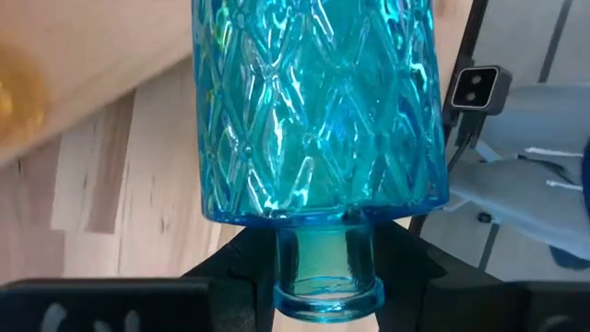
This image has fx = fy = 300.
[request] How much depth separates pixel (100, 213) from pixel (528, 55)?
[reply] Roughly 127.5 centimetres farther from the camera.
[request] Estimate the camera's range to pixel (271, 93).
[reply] Its depth is about 6.6 centimetres.
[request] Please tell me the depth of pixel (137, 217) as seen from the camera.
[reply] It's about 25.3 centimetres away.
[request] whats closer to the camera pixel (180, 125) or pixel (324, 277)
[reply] It looks like pixel (324, 277) is nearer.
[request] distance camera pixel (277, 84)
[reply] Pixel (277, 84) sits about 6.6 centimetres away.
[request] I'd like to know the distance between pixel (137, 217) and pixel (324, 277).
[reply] Approximately 23.0 centimetres.
